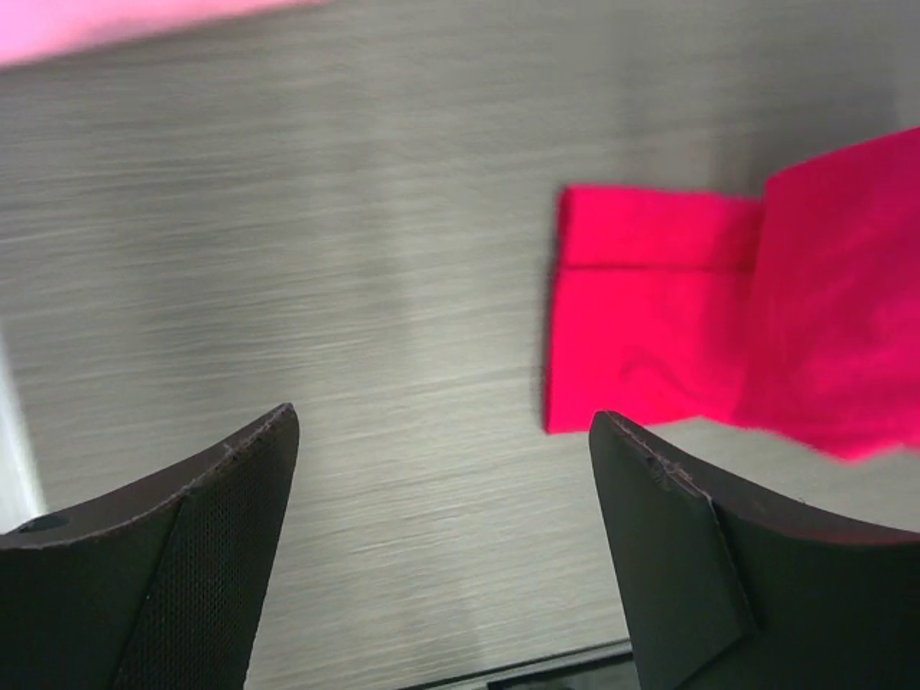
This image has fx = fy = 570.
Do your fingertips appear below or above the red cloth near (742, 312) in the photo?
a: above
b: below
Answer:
b
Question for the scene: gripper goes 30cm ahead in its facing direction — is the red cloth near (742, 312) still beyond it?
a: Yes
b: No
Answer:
b
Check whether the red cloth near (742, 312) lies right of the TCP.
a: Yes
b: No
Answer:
a
